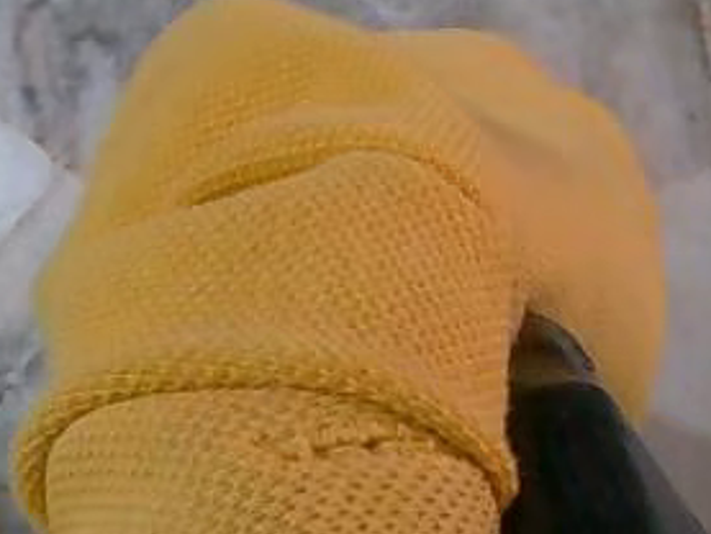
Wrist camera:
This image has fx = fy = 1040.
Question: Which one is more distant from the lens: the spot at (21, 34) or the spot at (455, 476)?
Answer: spot at (21, 34)

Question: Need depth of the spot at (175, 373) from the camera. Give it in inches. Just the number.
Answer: 2.5

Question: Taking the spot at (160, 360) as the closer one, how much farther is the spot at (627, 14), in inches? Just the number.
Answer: 25.0

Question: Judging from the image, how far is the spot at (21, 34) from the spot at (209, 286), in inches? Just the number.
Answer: 27.5

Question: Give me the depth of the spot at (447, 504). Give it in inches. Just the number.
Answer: 2.3

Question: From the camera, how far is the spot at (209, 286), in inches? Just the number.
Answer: 2.7

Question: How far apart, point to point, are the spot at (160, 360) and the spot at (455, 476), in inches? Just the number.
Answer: 0.8

